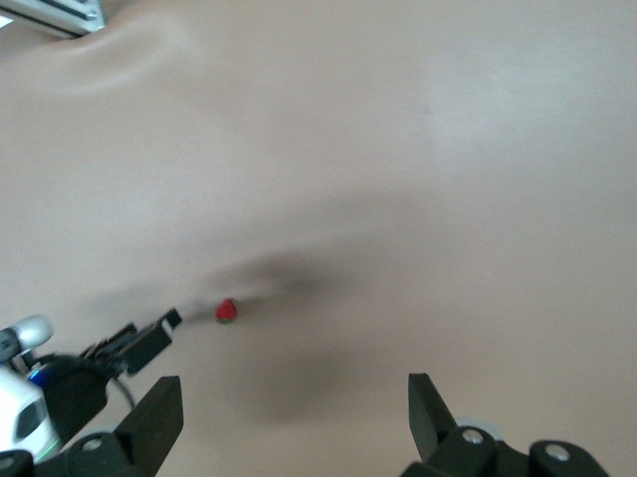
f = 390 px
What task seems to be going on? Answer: Picking up a small object
does the camera sit more than 80cm from pixel column 600, row 29 Answer: no
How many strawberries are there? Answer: There is one strawberry.
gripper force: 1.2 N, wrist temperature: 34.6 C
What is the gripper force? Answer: 1.2 N
Of pixel column 396, row 201 and the red berry at column 226, row 311, which one is farther from the camera? Answer: the red berry at column 226, row 311
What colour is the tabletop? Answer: Beige
Please verify whether the lens is less than 90cm from pixel column 209, row 73. Answer: yes
Under 80cm from the camera, pixel column 307, row 220? Answer: yes
